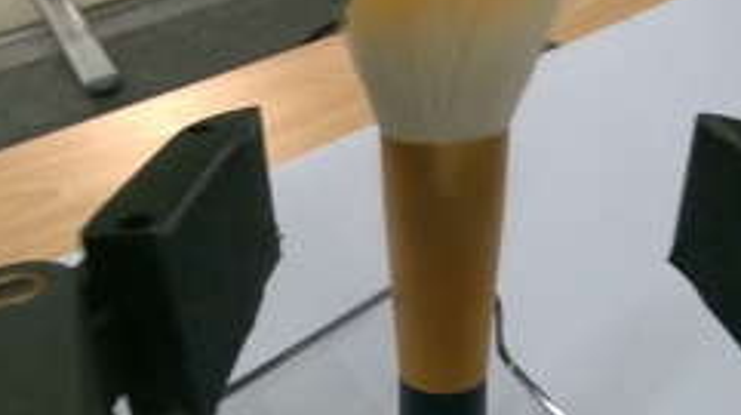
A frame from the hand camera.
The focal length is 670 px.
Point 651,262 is 0 cm above the work surface.
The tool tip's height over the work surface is 13 cm.
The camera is 21 cm above the work surface.
